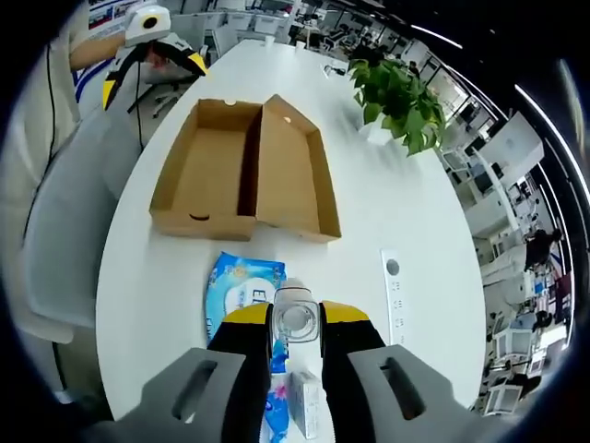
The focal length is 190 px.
Input: I need to know which of the point at <265, 246> and the point at <203, 339> is farther from the camera.
Output: the point at <265, 246>
Input: Along the viewing direction, how far away is the point at <251, 65>?
Output: roughly 0.694 meters
Input: need distance the point at <428, 176> to the point at <142, 154>
Output: roughly 0.951 meters
Input: camera to the point at <369, 185> distance pls
Output: roughly 0.487 meters
Input: Measure how far the point at <203, 339> and the point at <400, 163> are from each other.
Output: roughly 0.742 meters
Input: What distance is the point at <400, 163> from the camera at?
Output: roughly 0.606 meters
Input: Depth of the point at <428, 176> from the viewer?
Output: roughly 0.647 meters
Input: What distance separates the point at <142, 154> from the camera?
Output: roughly 0.332 meters
